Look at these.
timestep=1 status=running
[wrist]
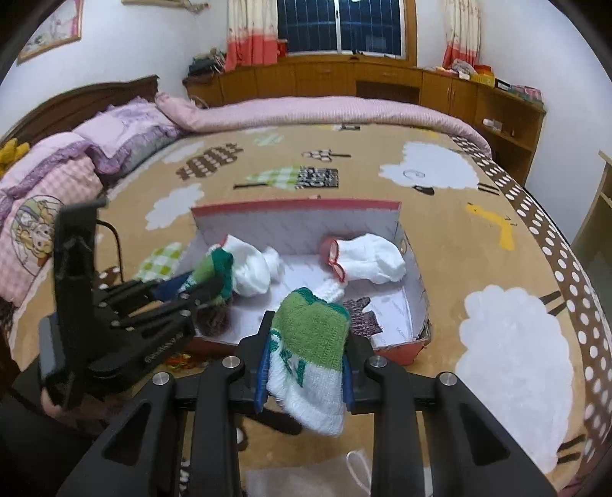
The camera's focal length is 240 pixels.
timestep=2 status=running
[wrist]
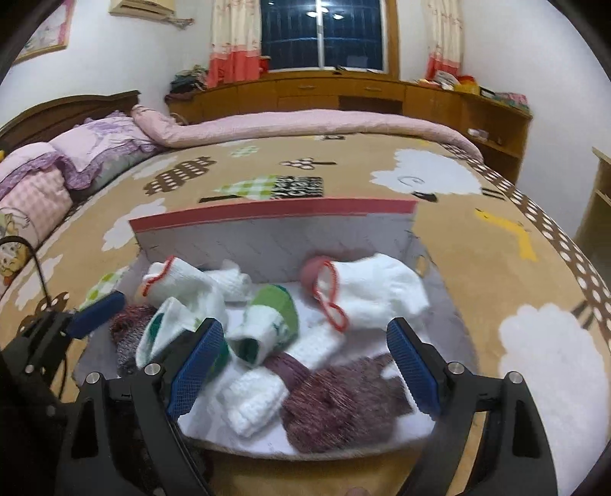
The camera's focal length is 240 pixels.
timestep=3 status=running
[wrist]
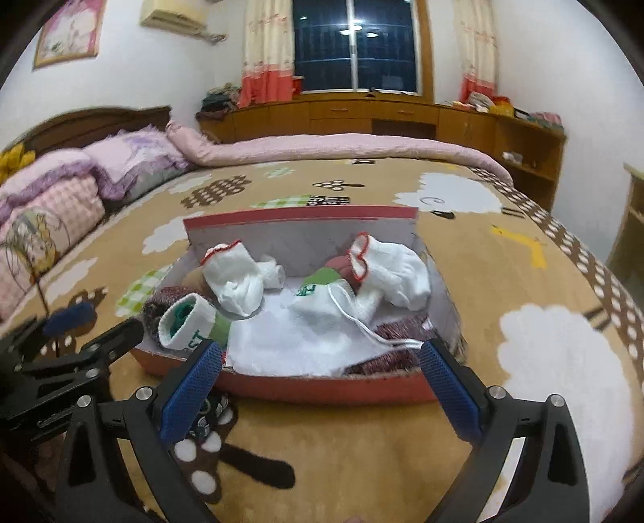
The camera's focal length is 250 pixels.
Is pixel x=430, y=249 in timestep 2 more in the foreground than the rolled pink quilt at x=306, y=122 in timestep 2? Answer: Yes.
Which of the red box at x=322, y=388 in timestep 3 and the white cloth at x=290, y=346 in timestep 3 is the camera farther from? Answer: white cloth
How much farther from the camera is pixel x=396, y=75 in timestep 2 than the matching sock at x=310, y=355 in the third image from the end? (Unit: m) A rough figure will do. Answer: 1.66
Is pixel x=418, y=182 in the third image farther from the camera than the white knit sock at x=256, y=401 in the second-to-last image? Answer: Yes.
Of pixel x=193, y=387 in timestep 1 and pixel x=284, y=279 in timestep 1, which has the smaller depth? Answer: pixel x=193, y=387 in timestep 1
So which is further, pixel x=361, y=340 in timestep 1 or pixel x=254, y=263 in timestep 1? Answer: pixel x=254, y=263 in timestep 1
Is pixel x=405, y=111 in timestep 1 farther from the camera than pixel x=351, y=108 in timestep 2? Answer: No.
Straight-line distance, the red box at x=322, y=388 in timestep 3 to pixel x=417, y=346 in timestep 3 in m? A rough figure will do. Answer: 0.07
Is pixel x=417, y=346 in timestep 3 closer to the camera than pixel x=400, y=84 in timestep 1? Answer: Yes.
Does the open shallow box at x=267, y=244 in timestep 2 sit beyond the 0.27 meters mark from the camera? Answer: No.
